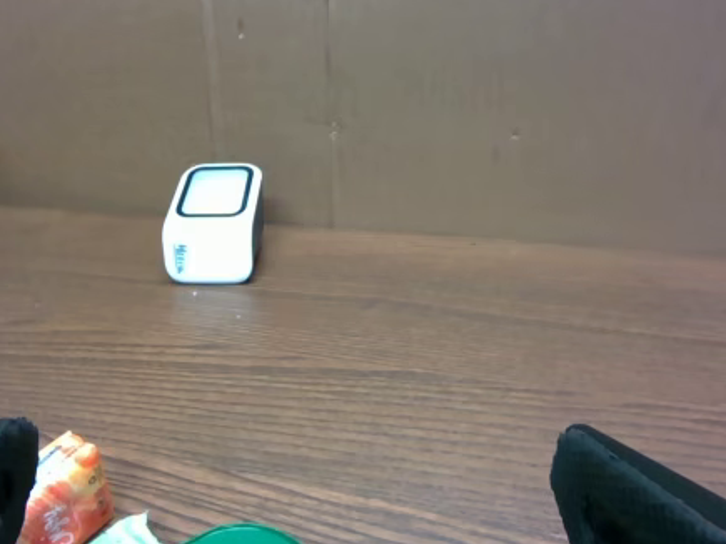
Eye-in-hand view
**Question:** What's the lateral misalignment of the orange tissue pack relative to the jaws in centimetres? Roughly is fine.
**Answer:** 11 cm left.

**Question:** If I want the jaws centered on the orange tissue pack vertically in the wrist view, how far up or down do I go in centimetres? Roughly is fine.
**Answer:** A correction of 16 cm down.

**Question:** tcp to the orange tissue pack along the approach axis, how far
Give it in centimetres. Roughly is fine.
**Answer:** Roughly 12 cm ahead of the tips.

